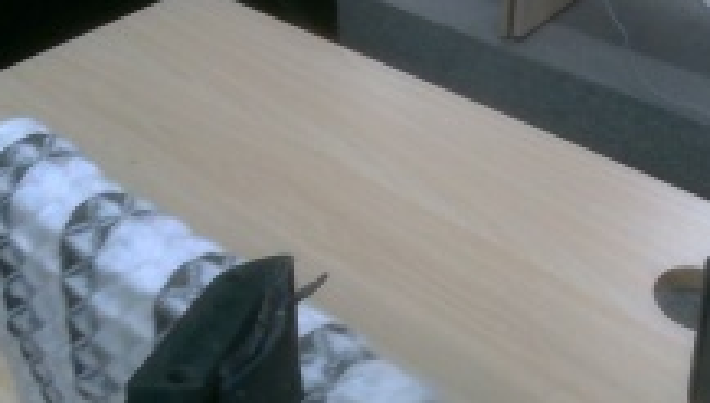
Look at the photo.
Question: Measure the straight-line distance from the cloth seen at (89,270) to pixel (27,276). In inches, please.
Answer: 1.2 inches

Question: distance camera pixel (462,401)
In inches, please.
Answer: 13.7 inches

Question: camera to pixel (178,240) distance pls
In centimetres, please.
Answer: 16.1 centimetres

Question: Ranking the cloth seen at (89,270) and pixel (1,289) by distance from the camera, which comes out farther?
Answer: pixel (1,289)

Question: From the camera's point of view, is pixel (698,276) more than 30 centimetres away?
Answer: yes

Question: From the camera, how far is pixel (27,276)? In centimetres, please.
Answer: 18.5 centimetres

